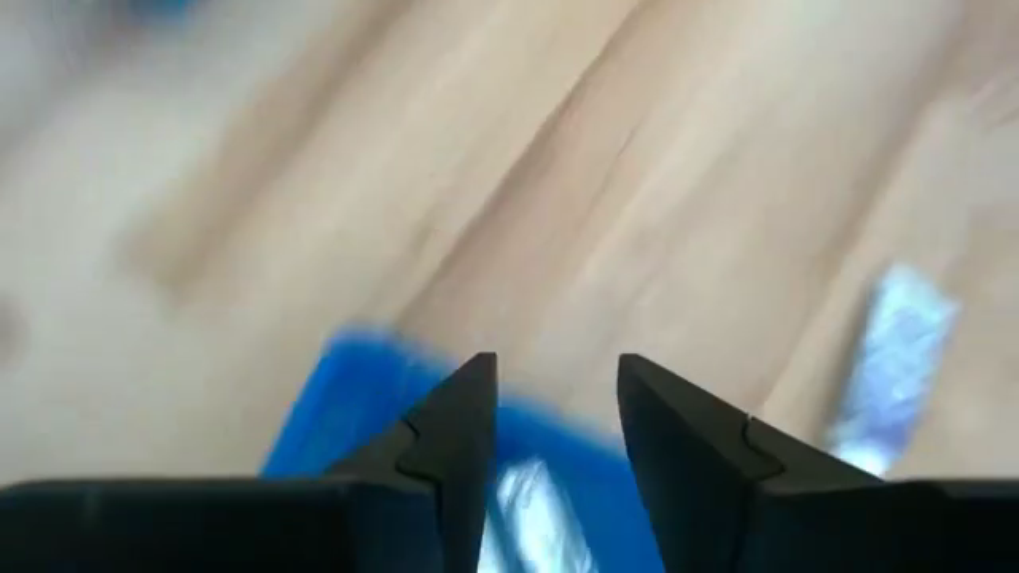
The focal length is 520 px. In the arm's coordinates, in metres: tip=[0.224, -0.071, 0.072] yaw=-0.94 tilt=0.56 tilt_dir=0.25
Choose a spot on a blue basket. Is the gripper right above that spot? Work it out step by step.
Blue basket: at (376, 373)
Where the gripper would land: (491, 380)
Offset right in the image ≈ -0.040 m
Offset up in the image ≈ 0.002 m
Image right, in the arm's axes = (cos(yaw), sin(yaw)) = (cos(-0.94), sin(-0.94)) = (0.590, -0.808)
Image up, in the arm's axes = (-sin(yaw), cos(yaw)) = (0.808, 0.590)
Move = offset right × image right + offset up × image up = -0.040 × (0.590, -0.808) + 0.002 × (0.808, 0.590) = (-0.022, 0.034) m
New position = tip + move = (0.224, -0.071) + (-0.022, 0.034) = (0.202, -0.037) m
Distance to move = √((-0.022)² + 0.034²) = 0.040 m
Lined up (within 0.02 m)? 0.040 ≥ 0.02, so no
